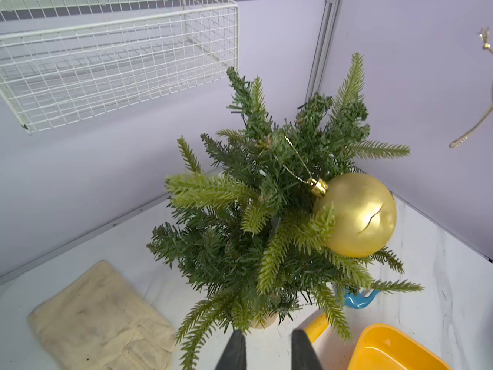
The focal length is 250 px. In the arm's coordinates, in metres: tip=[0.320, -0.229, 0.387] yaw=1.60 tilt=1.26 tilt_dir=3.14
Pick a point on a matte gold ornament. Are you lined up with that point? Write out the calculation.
Matte gold ornament: pixel (356, 214)
Where the gripper would land if lowered vertically: below the image
Offset right in the image ~ 0.055 m
Offset up in the image ~ 0.076 m
Image right, in the arm's axes = (cos(yaw), sin(yaw)) = (cos(1.60), sin(1.60)) = (-0.029, 1.000)
Image up, in the arm's axes = (-sin(yaw), cos(yaw)) = (-1.000, -0.029)
Move = offset right * image right + offset up * image up = 0.055 * (-0.029, 1.000) + 0.076 * (-1.000, -0.029) = (-0.078, 0.053) m
New position = tip + move = (0.320, -0.229) + (-0.078, 0.053) = (0.242, -0.176) m
Distance to move = sqrt((-0.078)**2 + 0.053**2) = 0.094 m
Lined up (within 0.02 m)? 0.094 >= 0.02, so no
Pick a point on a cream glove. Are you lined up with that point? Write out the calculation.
Cream glove: pixel (103, 337)
Where the gripper would land if lowered vertically: below the image
Offset right in the image ~ -0.240 m
Offset up in the image ~ 0.109 m
Image right, in the arm's axes = (cos(yaw), sin(yaw)) = (cos(1.60), sin(1.60)) = (-0.029, 1.000)
Image up, in the arm's axes = (-sin(yaw), cos(yaw)) = (-1.000, -0.029)
Move = offset right * image right + offset up * image up = -0.240 * (-0.029, 1.000) + 0.109 * (-1.000, -0.029) = (-0.102, -0.243) m
New position = tip + move = (0.320, -0.229) + (-0.102, -0.243) = (0.218, -0.472) m
Distance to move = sqrt((-0.102)**2 + (-0.243)**2) = 0.264 m
Lined up (within 0.02 m)? 0.264 >= 0.02, so no
